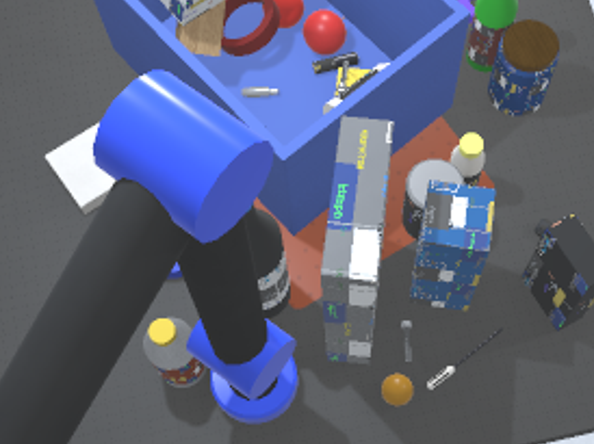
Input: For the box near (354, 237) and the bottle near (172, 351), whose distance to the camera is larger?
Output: The bottle.
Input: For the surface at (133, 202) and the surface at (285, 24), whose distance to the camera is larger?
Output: The surface at (285, 24).
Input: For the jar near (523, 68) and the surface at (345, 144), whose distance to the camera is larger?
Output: The jar near (523, 68).
